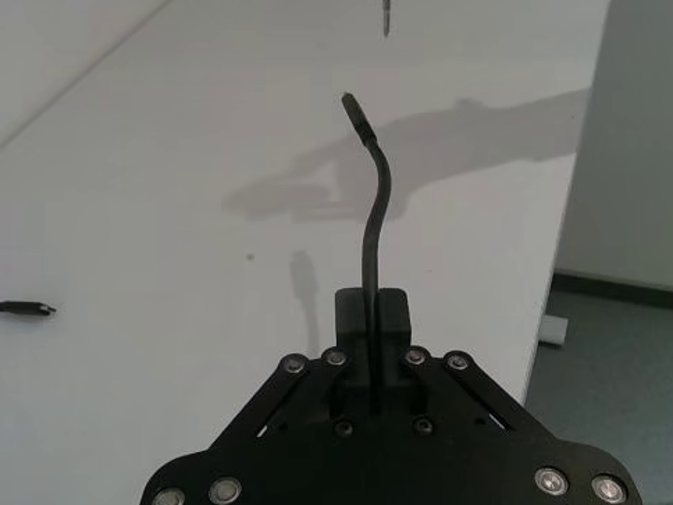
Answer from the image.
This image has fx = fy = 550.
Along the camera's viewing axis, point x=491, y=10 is 49.8 cm out.
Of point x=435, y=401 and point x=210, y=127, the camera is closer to point x=435, y=401.
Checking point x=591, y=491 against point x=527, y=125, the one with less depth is point x=591, y=491.
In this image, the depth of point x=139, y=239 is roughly 36.8 cm.
